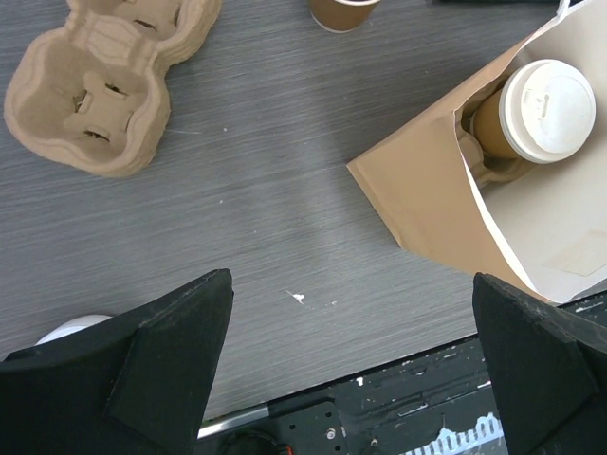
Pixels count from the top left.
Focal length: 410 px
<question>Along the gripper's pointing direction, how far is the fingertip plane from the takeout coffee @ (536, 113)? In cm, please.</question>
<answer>21.8 centimeters more.</answer>
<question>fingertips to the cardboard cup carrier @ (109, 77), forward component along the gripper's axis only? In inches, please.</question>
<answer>9.6 inches ahead.</answer>
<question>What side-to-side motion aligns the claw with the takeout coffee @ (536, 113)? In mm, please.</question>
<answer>155 millimeters to the right to line up with the takeout coffee @ (536, 113).</answer>
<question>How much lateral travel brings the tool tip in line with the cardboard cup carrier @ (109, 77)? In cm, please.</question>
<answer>21.2 centimeters to the left, roughly.</answer>
